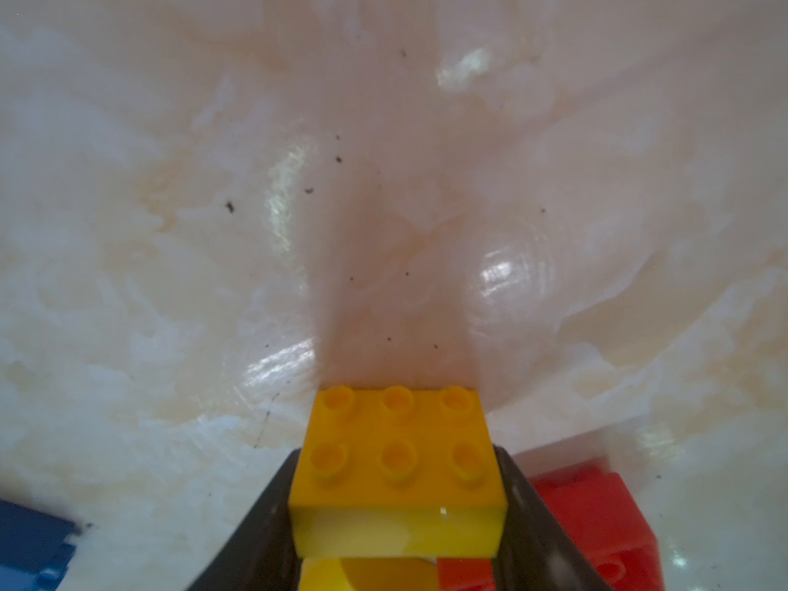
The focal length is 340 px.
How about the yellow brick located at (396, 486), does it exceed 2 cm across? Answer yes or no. yes
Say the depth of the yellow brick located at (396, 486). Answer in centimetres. 7.5 cm
